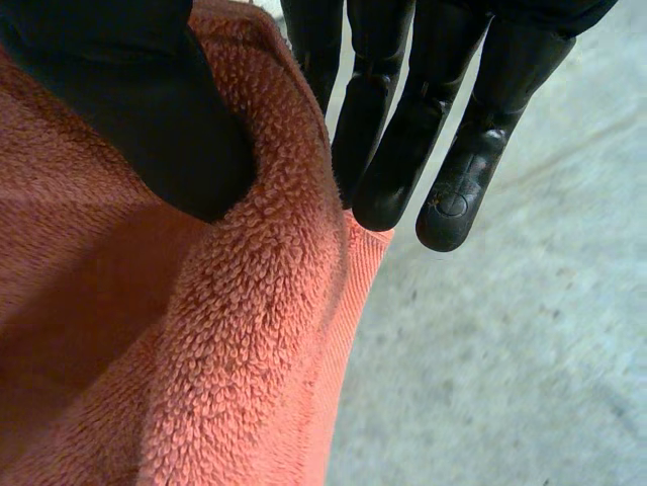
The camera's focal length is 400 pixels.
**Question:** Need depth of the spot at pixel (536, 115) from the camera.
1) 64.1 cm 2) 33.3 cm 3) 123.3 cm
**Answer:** 1) 64.1 cm

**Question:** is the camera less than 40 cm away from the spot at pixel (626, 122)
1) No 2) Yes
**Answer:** 1) No

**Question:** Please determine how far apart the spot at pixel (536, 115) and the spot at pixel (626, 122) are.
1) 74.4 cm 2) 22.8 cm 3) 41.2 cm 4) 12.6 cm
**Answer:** 4) 12.6 cm

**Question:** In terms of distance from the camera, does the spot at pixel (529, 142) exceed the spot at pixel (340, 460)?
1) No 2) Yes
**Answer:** 2) Yes

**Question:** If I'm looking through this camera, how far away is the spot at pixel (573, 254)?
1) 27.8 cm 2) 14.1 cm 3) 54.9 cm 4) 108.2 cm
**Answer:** 3) 54.9 cm

